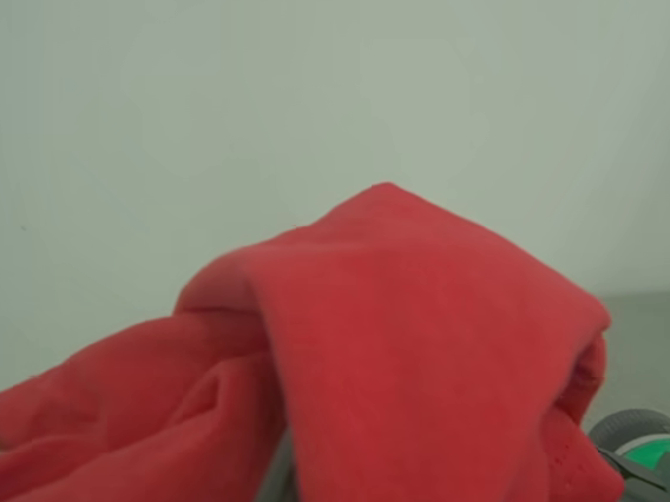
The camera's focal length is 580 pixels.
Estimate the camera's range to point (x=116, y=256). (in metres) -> That's 0.509 m.
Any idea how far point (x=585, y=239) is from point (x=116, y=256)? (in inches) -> Around 27.1 in.
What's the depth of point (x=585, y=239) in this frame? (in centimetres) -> About 87.9 cm from the camera.
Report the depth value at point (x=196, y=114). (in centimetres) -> Maybe 49.6 cm.
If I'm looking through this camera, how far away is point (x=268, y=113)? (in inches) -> 20.9 in, roughly.
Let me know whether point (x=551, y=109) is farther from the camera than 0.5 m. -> yes
